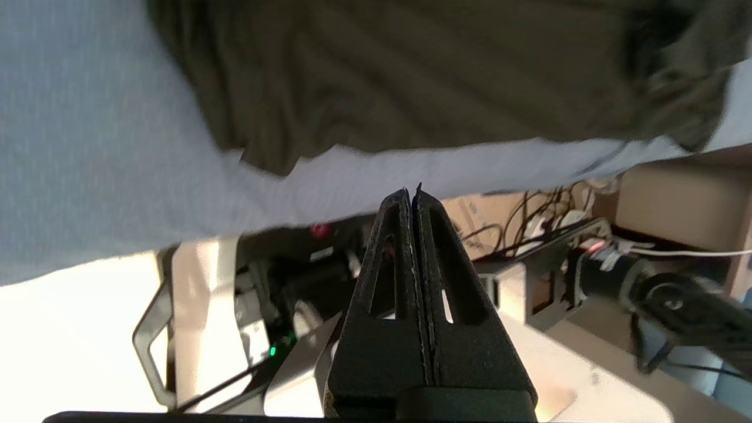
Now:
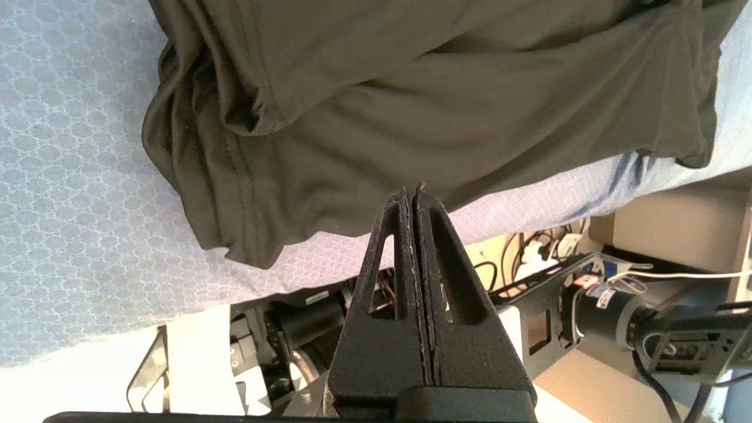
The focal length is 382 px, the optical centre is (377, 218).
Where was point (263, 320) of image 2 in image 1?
[267, 276]
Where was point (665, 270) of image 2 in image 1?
[667, 248]
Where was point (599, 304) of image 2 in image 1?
[604, 267]
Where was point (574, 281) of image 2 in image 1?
[580, 244]
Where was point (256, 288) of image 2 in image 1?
[269, 210]
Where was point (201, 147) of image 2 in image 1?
[216, 37]
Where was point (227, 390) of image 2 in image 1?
[230, 341]
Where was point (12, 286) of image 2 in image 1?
[25, 169]
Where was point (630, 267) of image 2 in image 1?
[632, 245]
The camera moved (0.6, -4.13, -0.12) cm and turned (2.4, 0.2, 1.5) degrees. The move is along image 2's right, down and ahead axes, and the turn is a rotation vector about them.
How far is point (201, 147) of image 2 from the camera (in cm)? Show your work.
In image 1: (216, 37)
Lens distortion: small
Corrected for the turn = (216, 37) rotated by (-2.4, -0.2, -1.5) degrees = (213, 60)
Disparity in y = 60 - 147 = -87 px
Pixels from centre = 60 - 218 = -158 px
Depth = (focal length * move down - pixels from centre * move ahead) / disparity = (382 * (-4.13) - (-158) * (-0.12)) / (-87) = (-1577.66 - 18.96) / (-87) = -1596.62 / (-87) = 18.4 cm
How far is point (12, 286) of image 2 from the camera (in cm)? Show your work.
In image 1: (25, 169)
Lens distortion: small
Corrected for the turn = (25, 169) rotated by (-2.4, -0.2, -1.5) degrees = (23, 194)
Disparity in y = 194 - 286 = -92 px
Pixels from centre = 194 - 218 = -24 px
Depth = (focal length * move down - pixels from centre * move ahead) / disparity = (382 * (-4.13) - (-24) * (-0.12)) / (-92) = (-1577.66 - 2.88) / (-92) = -1580.54 / (-92) = 17.2 cm
